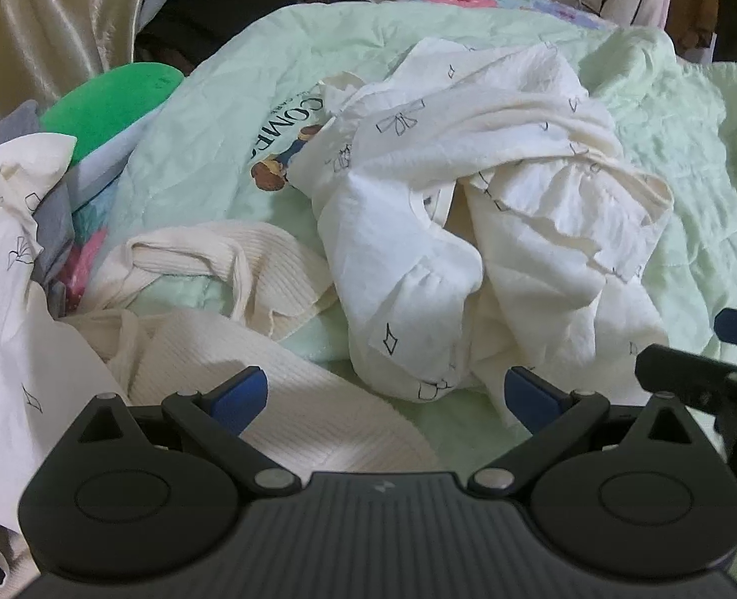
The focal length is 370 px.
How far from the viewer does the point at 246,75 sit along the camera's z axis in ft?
1.025

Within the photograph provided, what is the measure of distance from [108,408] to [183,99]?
12.48 inches

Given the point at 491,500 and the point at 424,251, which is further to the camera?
the point at 424,251

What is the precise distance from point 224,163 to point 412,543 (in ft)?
0.983

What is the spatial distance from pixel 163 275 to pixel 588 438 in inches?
9.22

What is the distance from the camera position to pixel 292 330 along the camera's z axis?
208 mm

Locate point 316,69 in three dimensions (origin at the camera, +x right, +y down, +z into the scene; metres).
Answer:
(-0.061, -0.261, 0.365)

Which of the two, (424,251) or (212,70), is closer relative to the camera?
(424,251)

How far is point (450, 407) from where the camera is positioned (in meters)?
0.193

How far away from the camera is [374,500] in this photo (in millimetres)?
56

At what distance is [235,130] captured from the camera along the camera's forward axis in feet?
0.952

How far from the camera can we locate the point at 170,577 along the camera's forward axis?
0.037 m

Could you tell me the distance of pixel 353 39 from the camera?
0.390 metres

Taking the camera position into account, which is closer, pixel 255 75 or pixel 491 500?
pixel 491 500

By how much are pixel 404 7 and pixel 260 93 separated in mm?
304

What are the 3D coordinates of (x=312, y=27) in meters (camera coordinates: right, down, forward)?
(-0.073, -0.338, 0.373)

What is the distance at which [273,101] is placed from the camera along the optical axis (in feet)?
1.083

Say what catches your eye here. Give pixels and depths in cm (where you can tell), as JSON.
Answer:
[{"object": "pale green quilt", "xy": [679, 184]}, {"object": "cream ribbed garment", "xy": [259, 355]}, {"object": "white printed garment", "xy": [459, 254], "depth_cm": 16.1}]
